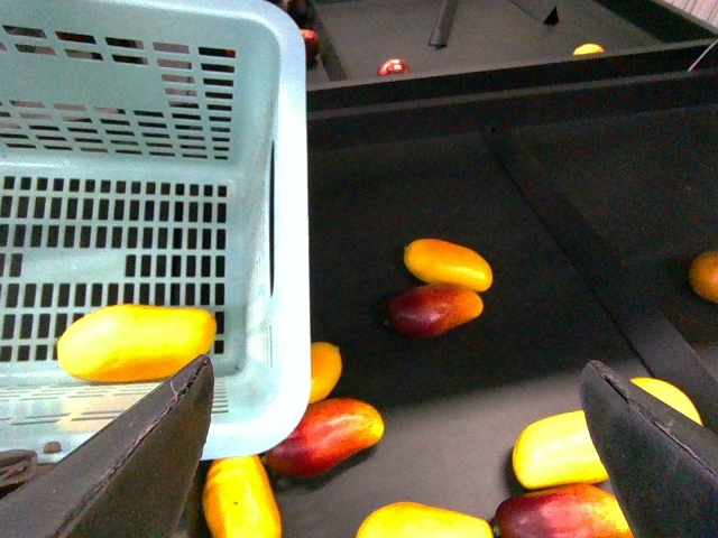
### How wide is the yellow mango at pixel x=123, y=342, so I know how far to open the claw?
roughly 2.5 inches

